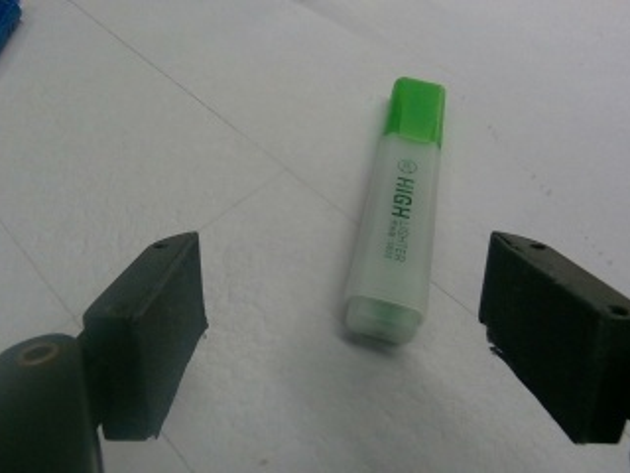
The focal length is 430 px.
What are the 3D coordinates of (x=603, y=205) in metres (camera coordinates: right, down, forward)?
(0.119, -0.013, 0.178)

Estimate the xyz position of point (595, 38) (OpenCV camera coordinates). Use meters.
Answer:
(0.163, -0.115, 0.250)

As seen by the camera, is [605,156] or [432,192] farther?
[605,156]

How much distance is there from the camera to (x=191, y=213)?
0.157 metres

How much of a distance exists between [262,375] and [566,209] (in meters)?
0.137

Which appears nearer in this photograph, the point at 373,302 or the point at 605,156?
the point at 373,302

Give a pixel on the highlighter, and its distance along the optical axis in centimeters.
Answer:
(398, 227), 14.4 centimeters

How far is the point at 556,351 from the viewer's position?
0.252 feet

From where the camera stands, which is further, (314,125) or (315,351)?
(314,125)

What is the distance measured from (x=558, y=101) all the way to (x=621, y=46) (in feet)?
0.253

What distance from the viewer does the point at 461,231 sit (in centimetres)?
16.4

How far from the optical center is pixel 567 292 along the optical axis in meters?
0.073

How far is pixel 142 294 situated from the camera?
0.069m

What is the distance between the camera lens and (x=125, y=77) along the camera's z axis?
19.7 centimetres

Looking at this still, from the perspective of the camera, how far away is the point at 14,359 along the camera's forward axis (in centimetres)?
6.0

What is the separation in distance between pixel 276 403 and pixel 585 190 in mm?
154

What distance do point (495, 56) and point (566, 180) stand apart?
0.088 metres

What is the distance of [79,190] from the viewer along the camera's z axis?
0.520 ft
